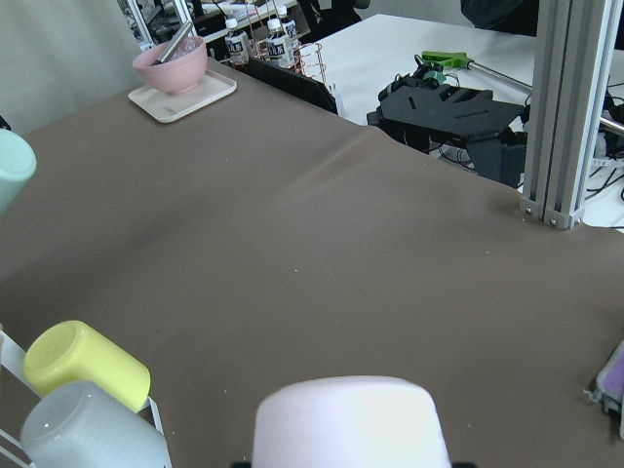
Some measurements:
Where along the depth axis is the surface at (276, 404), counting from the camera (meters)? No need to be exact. 0.14
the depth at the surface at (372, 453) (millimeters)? 119
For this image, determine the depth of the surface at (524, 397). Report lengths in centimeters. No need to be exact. 41
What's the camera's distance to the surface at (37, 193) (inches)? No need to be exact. 38
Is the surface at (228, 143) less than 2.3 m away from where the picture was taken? Yes
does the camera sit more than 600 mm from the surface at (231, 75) Yes
